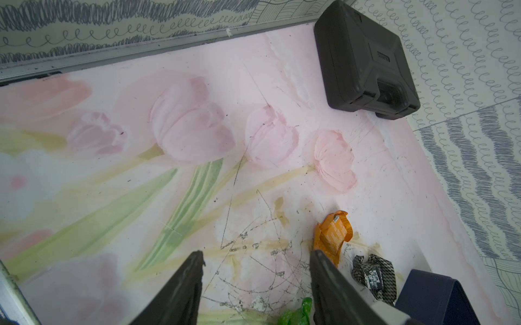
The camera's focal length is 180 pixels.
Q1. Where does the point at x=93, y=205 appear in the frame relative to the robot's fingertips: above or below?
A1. Above.

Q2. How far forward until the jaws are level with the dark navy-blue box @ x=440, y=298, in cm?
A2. About 10.0 cm.

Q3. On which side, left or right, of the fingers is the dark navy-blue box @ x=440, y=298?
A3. Right.

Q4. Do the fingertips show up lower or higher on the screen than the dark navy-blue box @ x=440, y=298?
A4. Higher.

